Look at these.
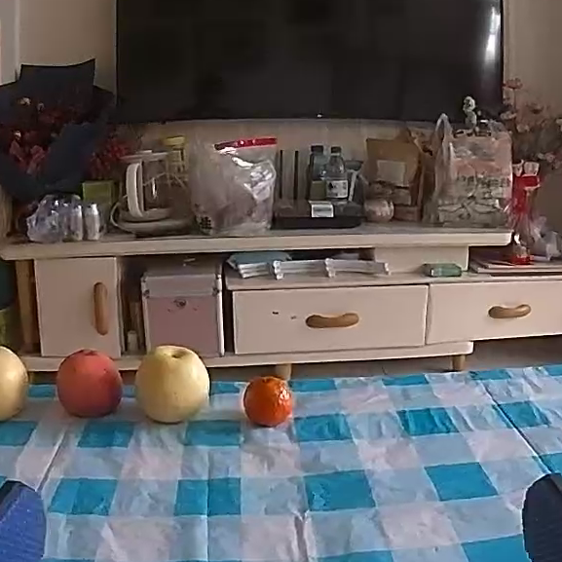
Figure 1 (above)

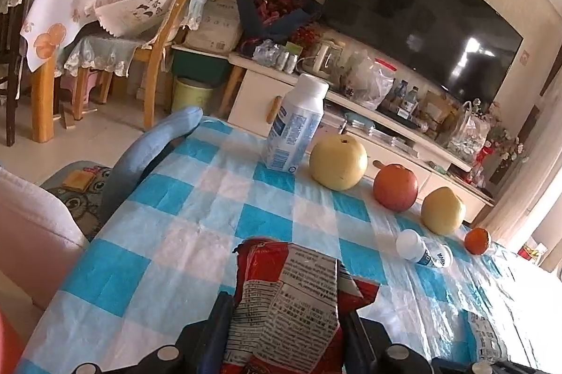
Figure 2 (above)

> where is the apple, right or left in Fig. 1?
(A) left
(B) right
(A) left
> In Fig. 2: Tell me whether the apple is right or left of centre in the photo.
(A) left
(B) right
(B) right
